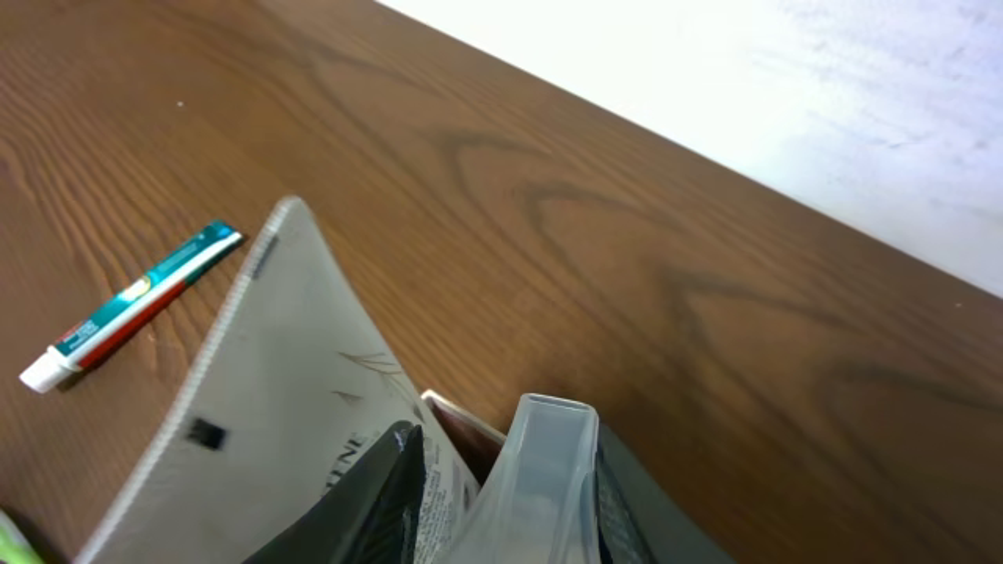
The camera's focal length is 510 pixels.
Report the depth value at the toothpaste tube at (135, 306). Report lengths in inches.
12.4in.

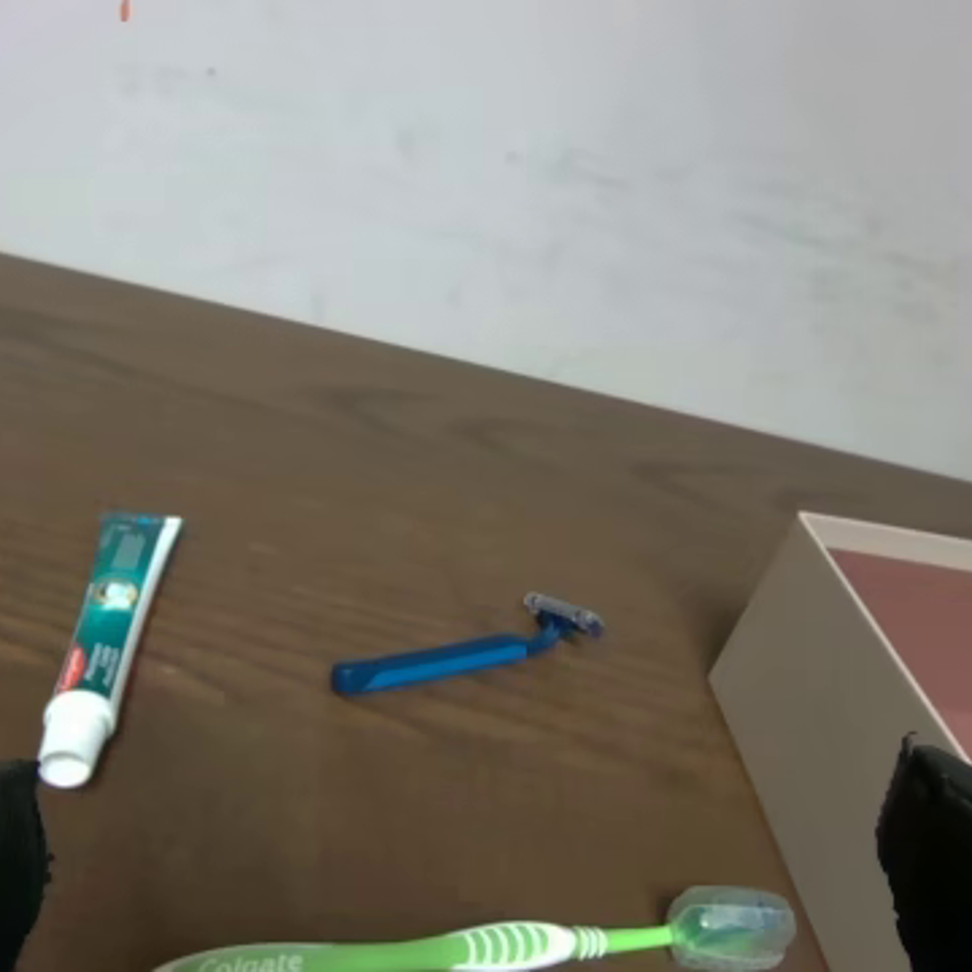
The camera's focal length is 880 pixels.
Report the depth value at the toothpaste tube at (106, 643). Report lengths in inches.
11.6in.

